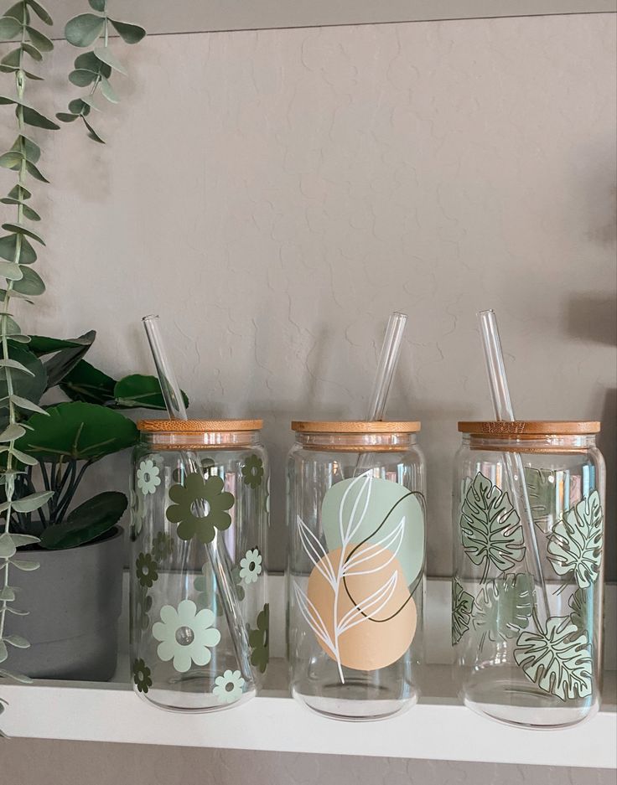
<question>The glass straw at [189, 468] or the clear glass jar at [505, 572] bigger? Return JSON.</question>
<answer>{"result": "glass straw"}</answer>
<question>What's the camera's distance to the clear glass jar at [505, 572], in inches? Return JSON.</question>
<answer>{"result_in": 20}</answer>
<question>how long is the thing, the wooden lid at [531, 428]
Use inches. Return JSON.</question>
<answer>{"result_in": 3}</answer>
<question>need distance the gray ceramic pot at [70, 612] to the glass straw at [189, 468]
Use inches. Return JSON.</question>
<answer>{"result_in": 4}</answer>
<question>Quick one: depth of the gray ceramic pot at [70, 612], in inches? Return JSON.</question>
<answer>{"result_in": 21}</answer>
